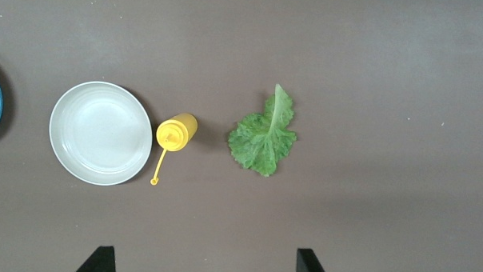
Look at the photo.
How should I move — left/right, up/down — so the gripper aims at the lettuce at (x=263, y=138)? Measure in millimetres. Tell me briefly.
About 78 millimetres to the right and 21 millimetres up.
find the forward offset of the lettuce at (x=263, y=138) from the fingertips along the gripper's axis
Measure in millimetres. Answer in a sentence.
The lettuce at (x=263, y=138) is 415 millimetres ahead.
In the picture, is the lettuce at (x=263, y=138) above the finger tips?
Yes.
